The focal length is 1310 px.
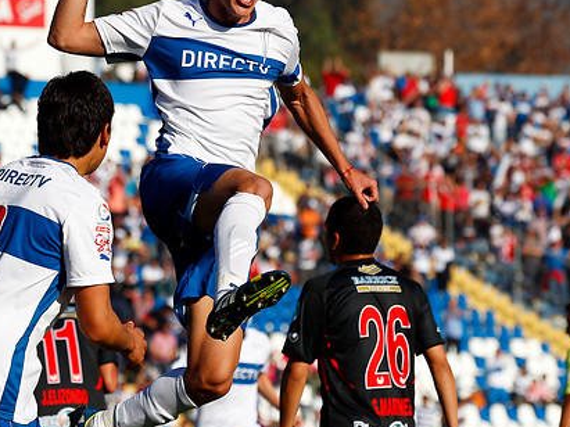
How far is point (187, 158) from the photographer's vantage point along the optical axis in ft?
20.7

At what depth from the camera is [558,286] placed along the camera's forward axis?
74.0ft

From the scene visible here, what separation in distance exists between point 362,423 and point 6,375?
2.43 metres

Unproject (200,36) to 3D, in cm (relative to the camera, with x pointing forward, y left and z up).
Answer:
(638, 41, 86)

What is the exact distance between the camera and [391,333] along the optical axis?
708cm

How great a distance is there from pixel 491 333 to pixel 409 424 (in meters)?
14.5

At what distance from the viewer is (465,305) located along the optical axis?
72.0ft

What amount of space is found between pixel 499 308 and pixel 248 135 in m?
17.1

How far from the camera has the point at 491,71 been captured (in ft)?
247

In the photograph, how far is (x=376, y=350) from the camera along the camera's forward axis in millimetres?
7041

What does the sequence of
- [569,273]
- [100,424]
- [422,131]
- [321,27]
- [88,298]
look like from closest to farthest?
[88,298], [100,424], [569,273], [422,131], [321,27]

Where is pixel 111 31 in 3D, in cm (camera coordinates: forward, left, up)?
(623, 83, 87)

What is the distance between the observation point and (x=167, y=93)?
6.42 metres

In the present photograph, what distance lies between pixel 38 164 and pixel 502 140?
2464 centimetres

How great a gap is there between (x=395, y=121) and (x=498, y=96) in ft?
12.1

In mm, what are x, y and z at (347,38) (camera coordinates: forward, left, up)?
(73632, -3497, 9836)

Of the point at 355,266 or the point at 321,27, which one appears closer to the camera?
the point at 355,266

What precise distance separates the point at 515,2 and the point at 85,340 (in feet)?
243

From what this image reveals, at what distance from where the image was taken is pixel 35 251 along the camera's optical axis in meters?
5.10

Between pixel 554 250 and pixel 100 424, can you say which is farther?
pixel 554 250

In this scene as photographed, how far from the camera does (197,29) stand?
21.0ft

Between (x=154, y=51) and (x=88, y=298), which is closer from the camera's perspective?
(x=88, y=298)

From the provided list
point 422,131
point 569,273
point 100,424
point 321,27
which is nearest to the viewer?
point 100,424
